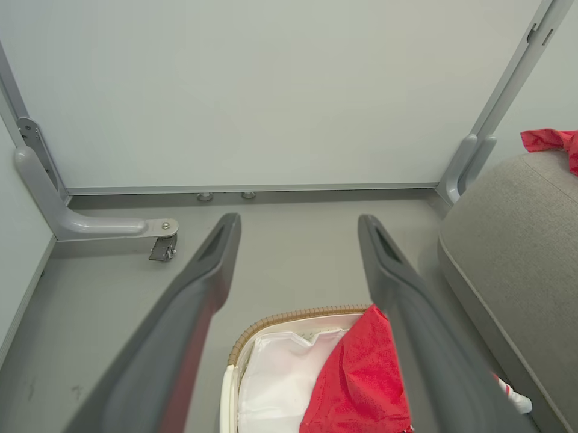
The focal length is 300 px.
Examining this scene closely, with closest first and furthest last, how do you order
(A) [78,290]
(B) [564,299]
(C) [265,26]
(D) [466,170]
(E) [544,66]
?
1. (B) [564,299]
2. (C) [265,26]
3. (A) [78,290]
4. (E) [544,66]
5. (D) [466,170]

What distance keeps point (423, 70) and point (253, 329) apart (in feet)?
1.949

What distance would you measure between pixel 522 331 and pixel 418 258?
0.946 ft

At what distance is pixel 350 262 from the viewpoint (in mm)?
679

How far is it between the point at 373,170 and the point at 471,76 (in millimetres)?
296

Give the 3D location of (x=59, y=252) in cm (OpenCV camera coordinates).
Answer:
(-46.9, 7.5, 59.0)

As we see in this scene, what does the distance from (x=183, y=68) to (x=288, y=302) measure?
1.551ft

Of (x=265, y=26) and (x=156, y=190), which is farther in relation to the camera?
(x=156, y=190)

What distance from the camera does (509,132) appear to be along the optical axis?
761 mm

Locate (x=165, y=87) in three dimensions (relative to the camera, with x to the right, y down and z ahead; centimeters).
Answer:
(-21.9, -23.1, 51.0)

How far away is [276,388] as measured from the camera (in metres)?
0.414

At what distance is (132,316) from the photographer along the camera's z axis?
52.2 cm

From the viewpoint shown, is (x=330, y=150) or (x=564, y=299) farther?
(x=330, y=150)

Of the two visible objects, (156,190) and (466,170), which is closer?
(156,190)

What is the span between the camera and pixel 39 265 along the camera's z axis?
473 mm

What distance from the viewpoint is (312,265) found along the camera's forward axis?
2.154 ft

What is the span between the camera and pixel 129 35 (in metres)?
0.443

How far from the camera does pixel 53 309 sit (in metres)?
0.510

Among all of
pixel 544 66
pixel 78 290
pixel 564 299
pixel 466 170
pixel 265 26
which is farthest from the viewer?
pixel 466 170

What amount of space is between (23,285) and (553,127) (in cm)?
124.3

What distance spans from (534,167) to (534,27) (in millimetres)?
368

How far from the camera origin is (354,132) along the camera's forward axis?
0.661m

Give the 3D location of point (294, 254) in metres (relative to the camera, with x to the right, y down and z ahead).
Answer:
(0.013, 0.085, 0.676)
